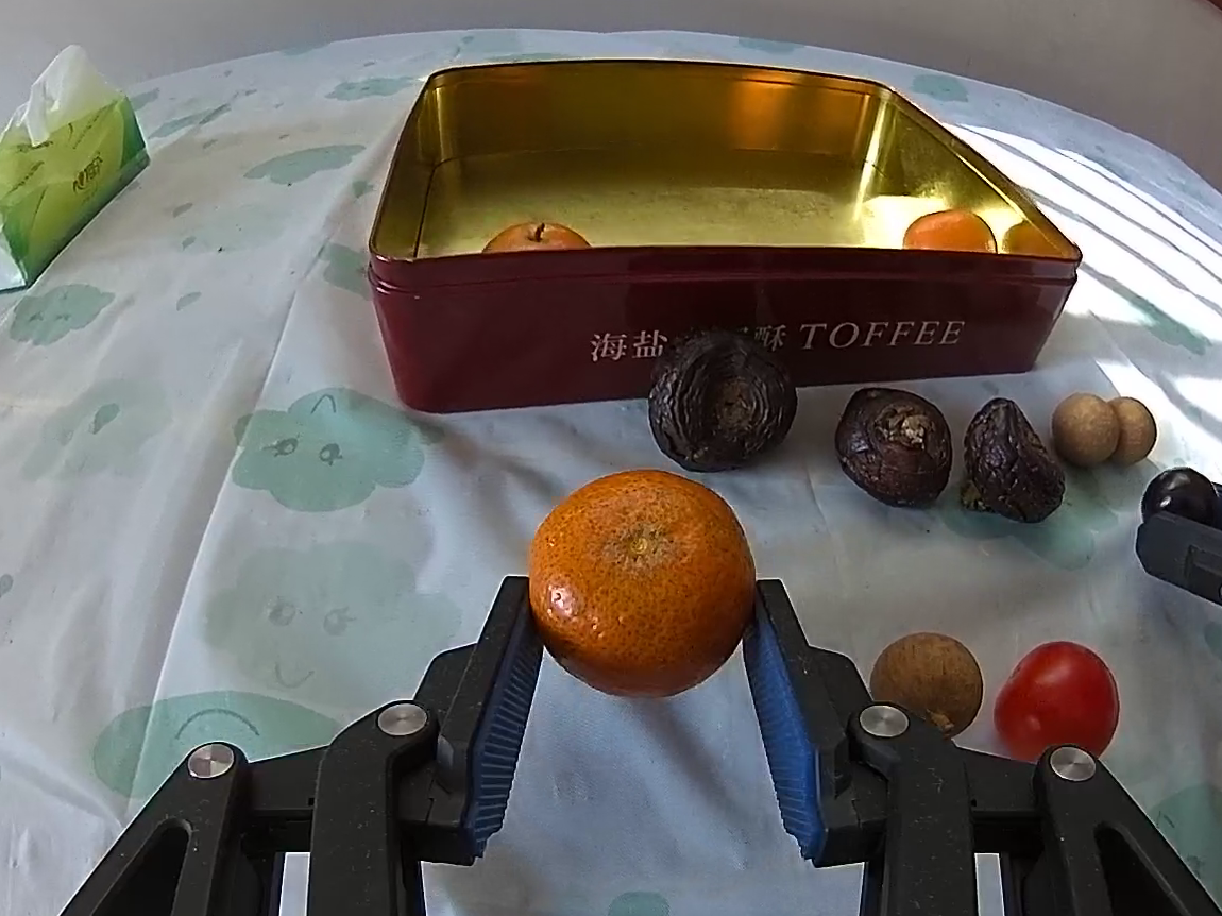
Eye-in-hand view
1. Tell me the distance from the viewpoint to the maroon toffee tin.
1) 16.9 cm 2) 8.2 cm
1
2. Planning a pinch grasp: is the mandarin narrower than the 9 cm finger gap?
1) No 2) Yes
2
3. What's the distance to the red cherry tomato from the camera position?
1) 4.9 cm 2) 2.2 cm 3) 23.8 cm 4) 10.8 cm
4
4. distance camera the mandarin
1) 98.3 cm 2) 46.1 cm 3) 10.2 cm 4) 21.6 cm
3
